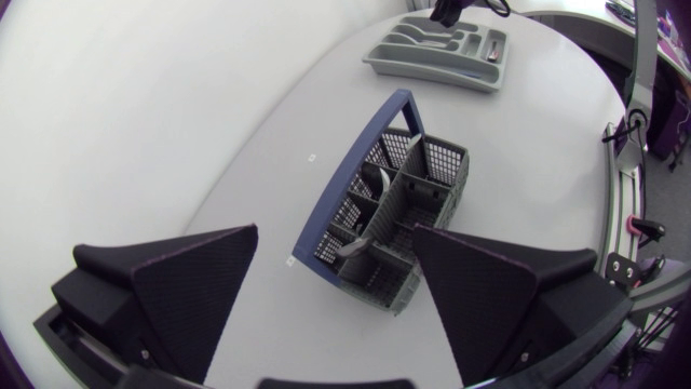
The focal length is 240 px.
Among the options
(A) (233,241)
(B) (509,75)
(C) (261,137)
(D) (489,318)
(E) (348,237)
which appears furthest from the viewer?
(C) (261,137)

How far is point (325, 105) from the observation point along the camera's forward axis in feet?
2.099

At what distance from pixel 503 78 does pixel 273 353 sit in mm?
757

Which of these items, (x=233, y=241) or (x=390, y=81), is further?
(x=390, y=81)

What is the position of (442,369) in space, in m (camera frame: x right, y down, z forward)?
(0.149, 0.269, 0.239)

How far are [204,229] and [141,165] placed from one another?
0.795ft

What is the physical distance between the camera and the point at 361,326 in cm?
32.2

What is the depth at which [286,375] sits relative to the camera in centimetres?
31.1

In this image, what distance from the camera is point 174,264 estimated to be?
5.0 cm

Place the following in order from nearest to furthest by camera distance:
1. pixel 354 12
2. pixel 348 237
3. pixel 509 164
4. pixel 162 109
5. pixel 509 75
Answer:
1. pixel 348 237
2. pixel 509 164
3. pixel 509 75
4. pixel 162 109
5. pixel 354 12

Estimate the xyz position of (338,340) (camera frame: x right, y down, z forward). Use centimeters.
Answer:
(0.5, 25.7, 32.1)

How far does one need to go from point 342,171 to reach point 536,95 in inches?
19.98

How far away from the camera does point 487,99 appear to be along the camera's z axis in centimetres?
43.9

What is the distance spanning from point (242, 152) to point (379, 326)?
1.915 ft

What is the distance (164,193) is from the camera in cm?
55.0

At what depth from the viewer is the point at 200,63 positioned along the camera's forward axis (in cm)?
52.0

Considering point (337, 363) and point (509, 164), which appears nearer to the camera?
point (337, 363)

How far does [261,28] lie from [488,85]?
628mm

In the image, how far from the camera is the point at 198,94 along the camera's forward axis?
1.796ft

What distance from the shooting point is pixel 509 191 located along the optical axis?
0.332m

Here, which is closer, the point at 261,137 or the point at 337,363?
the point at 337,363

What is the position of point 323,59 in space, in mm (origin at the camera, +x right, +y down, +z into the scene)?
(-43, -411, 796)

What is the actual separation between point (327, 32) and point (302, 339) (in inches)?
36.69
